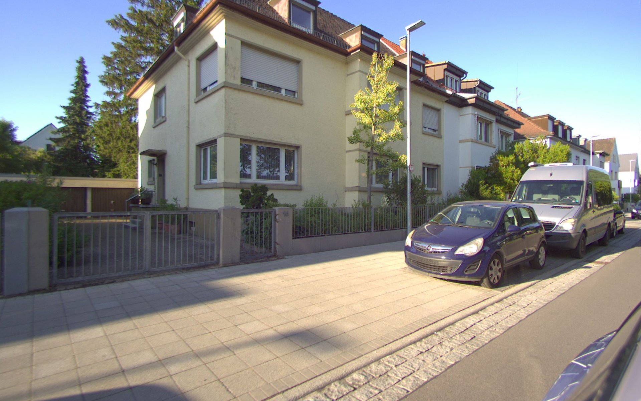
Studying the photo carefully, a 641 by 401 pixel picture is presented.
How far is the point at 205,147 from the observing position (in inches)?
476

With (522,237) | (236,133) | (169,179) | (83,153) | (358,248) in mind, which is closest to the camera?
(522,237)

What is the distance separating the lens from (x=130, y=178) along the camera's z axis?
27.1m

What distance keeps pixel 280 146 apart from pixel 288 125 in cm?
78

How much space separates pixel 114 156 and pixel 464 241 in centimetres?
3578

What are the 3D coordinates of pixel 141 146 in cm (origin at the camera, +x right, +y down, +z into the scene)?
(-959, -266, 1815)

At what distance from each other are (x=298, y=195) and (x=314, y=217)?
3107 millimetres

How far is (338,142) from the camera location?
13.3 meters

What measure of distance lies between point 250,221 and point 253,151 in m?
3.16

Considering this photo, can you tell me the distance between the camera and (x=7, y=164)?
1101 inches

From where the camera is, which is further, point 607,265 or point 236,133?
point 236,133

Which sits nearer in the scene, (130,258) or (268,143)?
(130,258)

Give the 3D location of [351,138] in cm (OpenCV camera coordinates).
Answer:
(122, -189, 1131)

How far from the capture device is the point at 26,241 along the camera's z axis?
4921mm

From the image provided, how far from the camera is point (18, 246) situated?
488cm

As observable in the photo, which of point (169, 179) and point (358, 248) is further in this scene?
point (169, 179)

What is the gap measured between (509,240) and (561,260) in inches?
130

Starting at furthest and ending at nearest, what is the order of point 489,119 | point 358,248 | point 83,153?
point 83,153 → point 489,119 → point 358,248

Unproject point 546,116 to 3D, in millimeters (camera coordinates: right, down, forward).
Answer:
(23720, -7981, 34196)

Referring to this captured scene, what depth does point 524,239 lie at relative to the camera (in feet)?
21.8

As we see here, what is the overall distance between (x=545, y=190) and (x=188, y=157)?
12.5 meters

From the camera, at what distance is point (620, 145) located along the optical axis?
5683 centimetres

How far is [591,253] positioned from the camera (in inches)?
367
